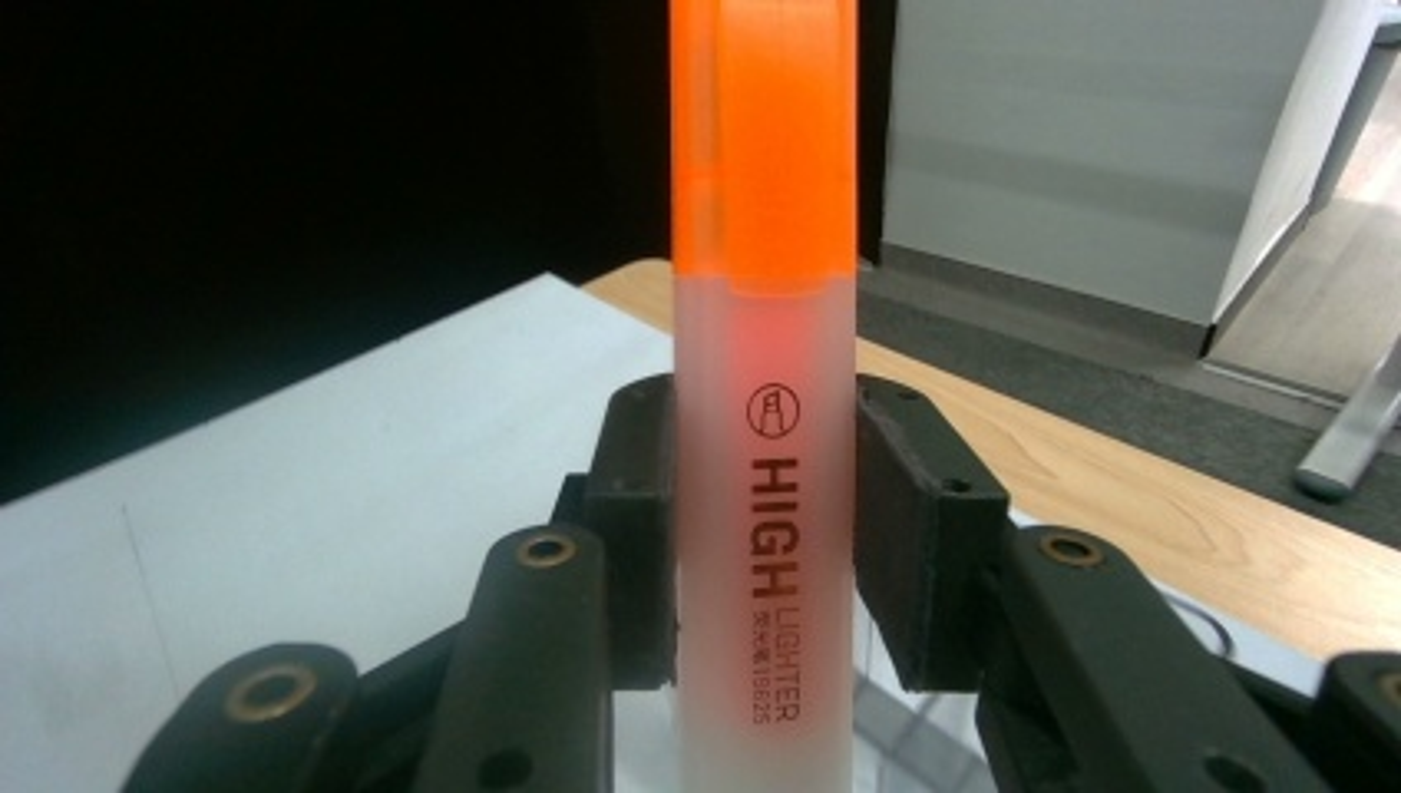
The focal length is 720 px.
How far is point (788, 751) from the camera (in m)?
0.10
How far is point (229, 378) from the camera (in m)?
1.03
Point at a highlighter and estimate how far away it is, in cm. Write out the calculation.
Pixel: (761, 51)
Edges: (679, 396), (854, 396)
Size in pixels = 854 - 679 = 175 px
Real size ≈ 2.3 cm
Distance = focal length · real size / size in pixels = 720 · 2.3 / 175 = 9.5 cm
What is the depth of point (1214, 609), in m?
0.26
